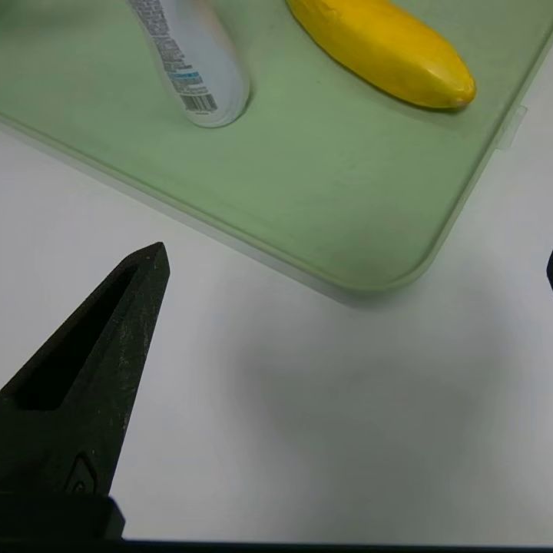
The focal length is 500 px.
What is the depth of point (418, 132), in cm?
26.8
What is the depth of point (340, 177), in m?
0.266
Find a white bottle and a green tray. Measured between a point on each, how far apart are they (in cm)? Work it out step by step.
White bottle: pixel (205, 77), depth ≈ 25.9 cm
Green tray: pixel (331, 179), depth ≈ 26.7 cm
Difference in the image plane ≈ 8.4 cm
Depth difference = 26.7 − 25.9 = 0.8 cm
Straight-line distance = √(difference in the image plane² + depth difference²) = √(8.4² + 0.8²) = 8.4 cm
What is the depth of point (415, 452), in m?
0.210
